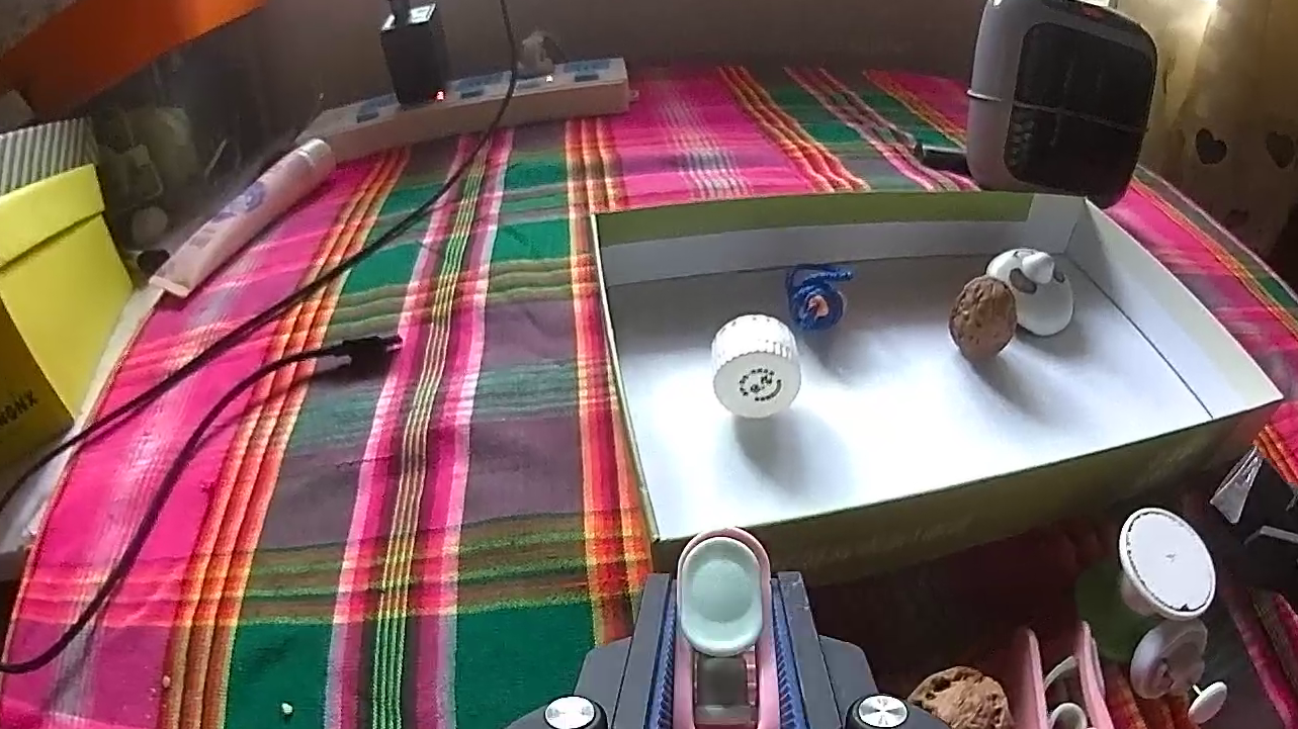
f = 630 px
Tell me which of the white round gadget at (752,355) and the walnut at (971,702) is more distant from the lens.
the white round gadget

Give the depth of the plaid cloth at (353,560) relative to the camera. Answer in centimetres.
approximately 15.8 cm

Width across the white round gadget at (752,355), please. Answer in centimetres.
approximately 2.6 cm

